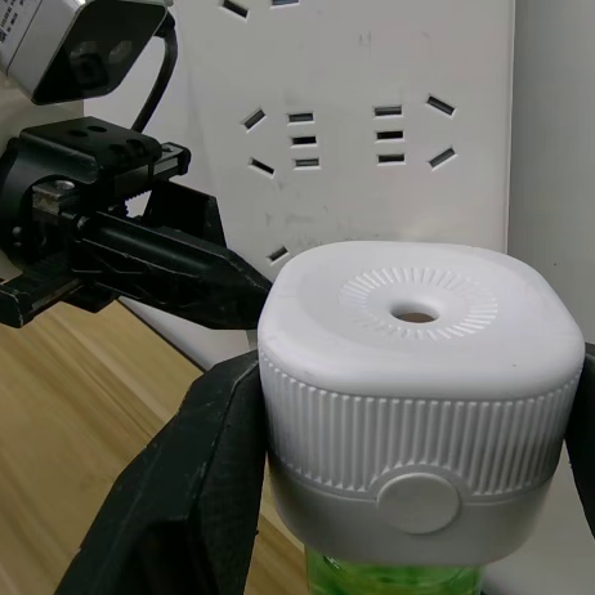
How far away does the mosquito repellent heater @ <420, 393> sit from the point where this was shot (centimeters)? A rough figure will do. Maybe 7 cm.
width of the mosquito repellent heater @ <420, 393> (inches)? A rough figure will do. Looks like 2 in.
